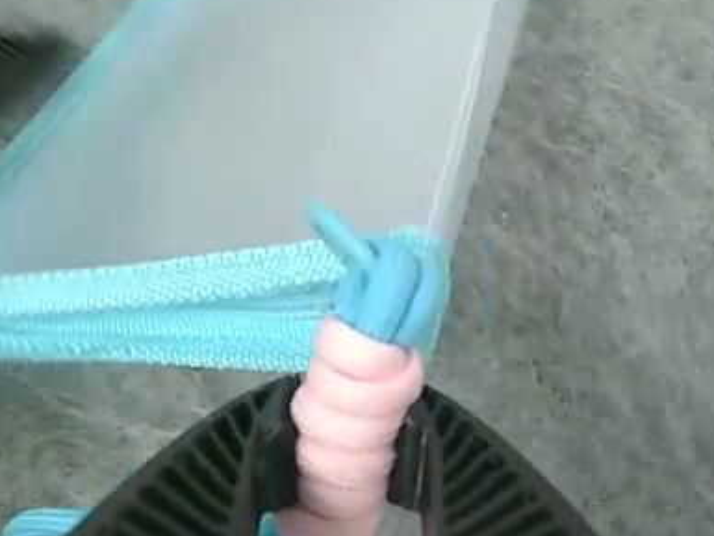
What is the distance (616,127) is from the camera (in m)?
0.329

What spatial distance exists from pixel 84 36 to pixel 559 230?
7.43 inches

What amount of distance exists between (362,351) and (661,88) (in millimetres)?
266

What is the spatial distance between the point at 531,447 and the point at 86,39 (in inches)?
8.53

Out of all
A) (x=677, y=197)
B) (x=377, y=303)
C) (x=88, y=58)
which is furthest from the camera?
(x=677, y=197)

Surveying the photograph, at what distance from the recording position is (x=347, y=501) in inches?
4.78

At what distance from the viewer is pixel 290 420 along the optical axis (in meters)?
0.121

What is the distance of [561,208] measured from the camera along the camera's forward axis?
0.316 m

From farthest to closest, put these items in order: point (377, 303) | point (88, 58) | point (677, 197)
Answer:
point (677, 197) > point (88, 58) > point (377, 303)

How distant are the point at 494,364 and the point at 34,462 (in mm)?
155

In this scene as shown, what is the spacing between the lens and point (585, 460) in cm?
29.2

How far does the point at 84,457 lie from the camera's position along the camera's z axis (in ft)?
0.892

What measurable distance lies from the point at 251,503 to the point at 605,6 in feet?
0.978

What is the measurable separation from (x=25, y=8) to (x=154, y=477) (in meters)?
0.257

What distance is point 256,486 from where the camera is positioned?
0.111 m

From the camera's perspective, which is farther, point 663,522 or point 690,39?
point 690,39

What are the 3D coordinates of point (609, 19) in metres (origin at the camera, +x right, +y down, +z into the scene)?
(0.104, -0.103, 0.342)

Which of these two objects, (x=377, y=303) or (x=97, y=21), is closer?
(x=377, y=303)

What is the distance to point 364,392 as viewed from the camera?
0.381 feet

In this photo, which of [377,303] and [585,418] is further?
[585,418]

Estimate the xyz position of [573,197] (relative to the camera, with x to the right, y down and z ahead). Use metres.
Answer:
(0.084, -0.027, 0.318)

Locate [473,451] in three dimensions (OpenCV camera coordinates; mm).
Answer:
(16, 25, 112)

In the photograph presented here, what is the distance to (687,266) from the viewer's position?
0.316m
